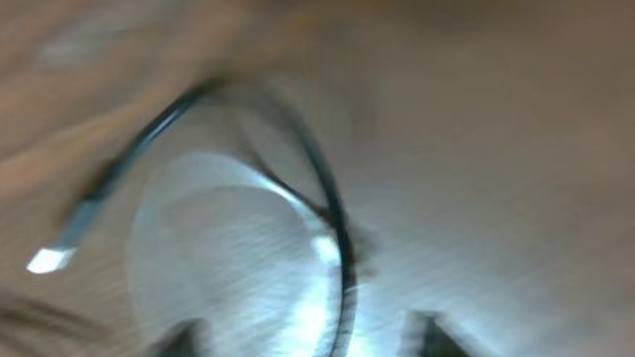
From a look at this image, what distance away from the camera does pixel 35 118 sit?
0.197 metres

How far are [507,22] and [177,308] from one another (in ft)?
0.605

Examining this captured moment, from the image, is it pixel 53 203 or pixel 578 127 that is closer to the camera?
pixel 578 127

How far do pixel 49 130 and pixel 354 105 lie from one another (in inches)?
5.17

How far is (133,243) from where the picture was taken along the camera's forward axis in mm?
208

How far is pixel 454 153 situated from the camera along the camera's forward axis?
0.621 feet

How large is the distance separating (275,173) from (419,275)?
7.6cm

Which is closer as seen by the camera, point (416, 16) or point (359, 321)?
point (416, 16)

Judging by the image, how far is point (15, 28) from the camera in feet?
0.616

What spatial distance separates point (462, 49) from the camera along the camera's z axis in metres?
0.180

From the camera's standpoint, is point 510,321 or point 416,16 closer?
point 416,16

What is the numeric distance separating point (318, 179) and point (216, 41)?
2.70 inches

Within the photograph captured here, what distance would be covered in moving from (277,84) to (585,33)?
116 mm

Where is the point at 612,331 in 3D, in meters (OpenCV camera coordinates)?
(0.128, 0.067, 0.204)

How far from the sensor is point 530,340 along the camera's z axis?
207mm

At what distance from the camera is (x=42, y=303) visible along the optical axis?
21.9cm

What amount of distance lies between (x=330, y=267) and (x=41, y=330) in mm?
149

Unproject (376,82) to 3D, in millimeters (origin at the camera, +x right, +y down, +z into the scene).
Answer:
(23, -37, 185)

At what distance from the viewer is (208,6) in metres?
0.181

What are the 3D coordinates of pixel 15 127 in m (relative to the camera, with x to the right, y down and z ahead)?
(-0.132, -0.022, 0.198)

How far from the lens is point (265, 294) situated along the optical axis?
210mm
